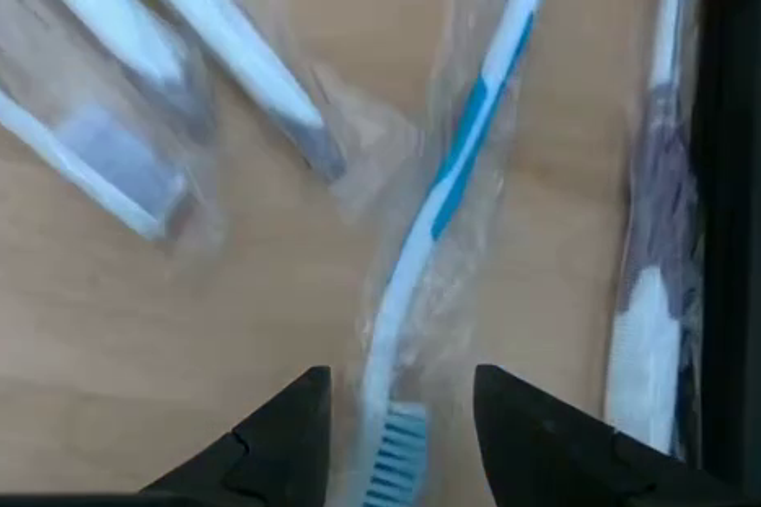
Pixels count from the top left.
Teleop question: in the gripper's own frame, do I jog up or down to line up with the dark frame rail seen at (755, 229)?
up

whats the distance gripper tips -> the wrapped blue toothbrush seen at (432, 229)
approximately 0.036 metres

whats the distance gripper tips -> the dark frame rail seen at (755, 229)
approximately 0.091 metres

